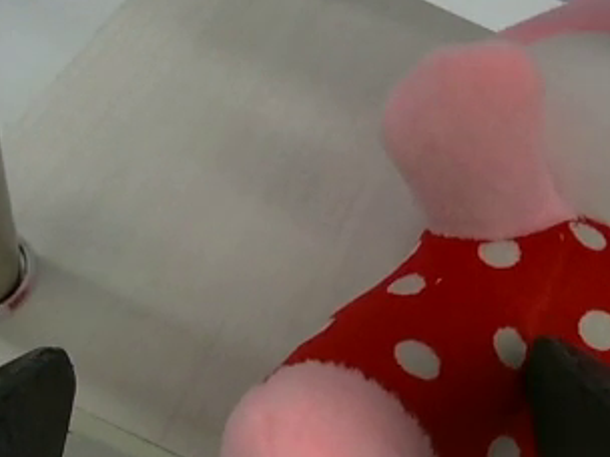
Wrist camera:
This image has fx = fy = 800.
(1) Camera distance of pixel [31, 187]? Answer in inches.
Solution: About 8.9 inches.
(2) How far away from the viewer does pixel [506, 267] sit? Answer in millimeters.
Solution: Pixel [506, 267] sits about 154 millimeters away.
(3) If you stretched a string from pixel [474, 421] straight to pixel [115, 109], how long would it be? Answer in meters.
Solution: Straight line: 0.158 meters.
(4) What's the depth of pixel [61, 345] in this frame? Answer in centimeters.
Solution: 20.2 centimeters, roughly.
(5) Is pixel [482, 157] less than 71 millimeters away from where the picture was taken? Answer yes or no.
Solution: No.
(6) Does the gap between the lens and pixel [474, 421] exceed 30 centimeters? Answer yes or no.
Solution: No.
